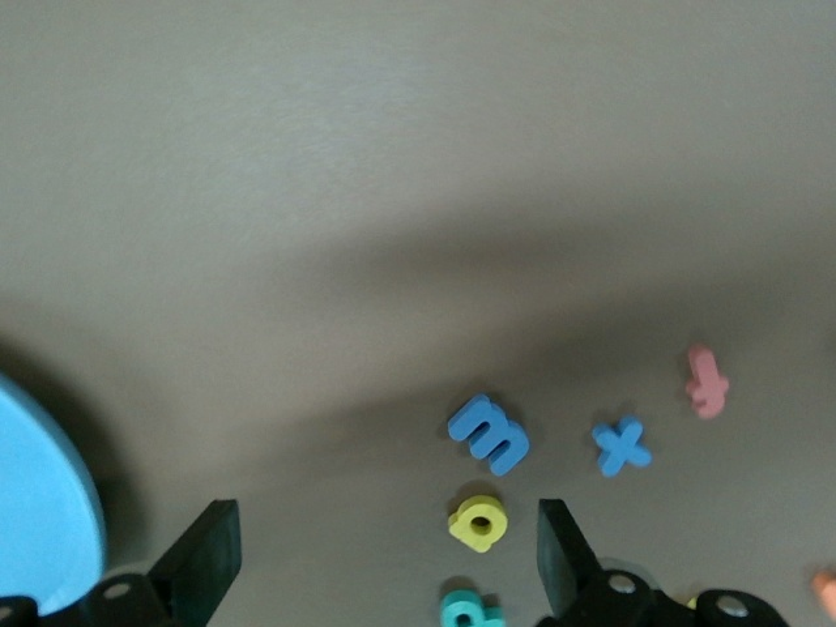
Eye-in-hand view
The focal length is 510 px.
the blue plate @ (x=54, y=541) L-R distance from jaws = Left: 161 mm
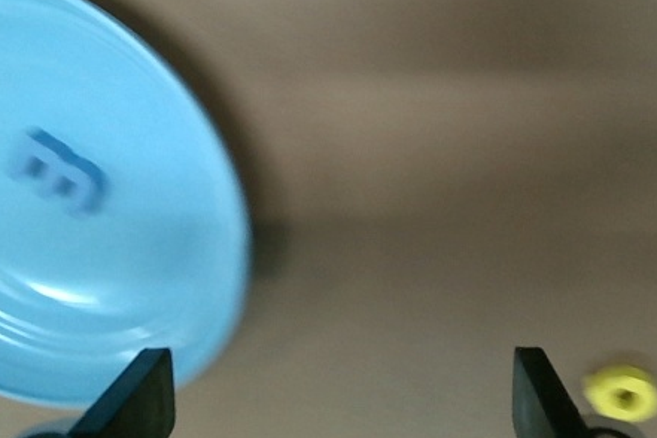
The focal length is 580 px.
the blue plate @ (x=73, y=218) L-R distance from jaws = Left: 123 mm
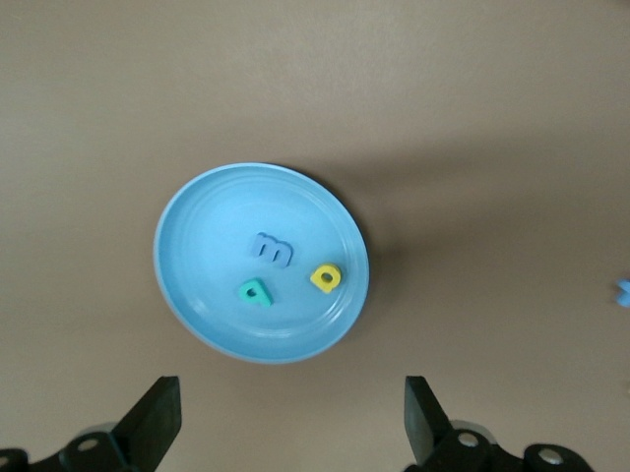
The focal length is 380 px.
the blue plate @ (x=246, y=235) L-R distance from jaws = Left: 57 mm
